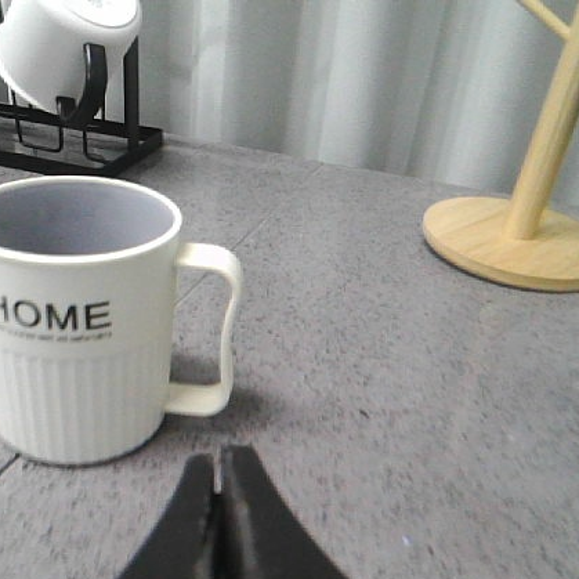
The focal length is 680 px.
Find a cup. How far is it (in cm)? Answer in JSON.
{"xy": [40, 304], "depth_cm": 22.8}
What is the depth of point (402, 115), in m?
0.646
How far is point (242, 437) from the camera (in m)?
0.296
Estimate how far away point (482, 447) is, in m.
0.301
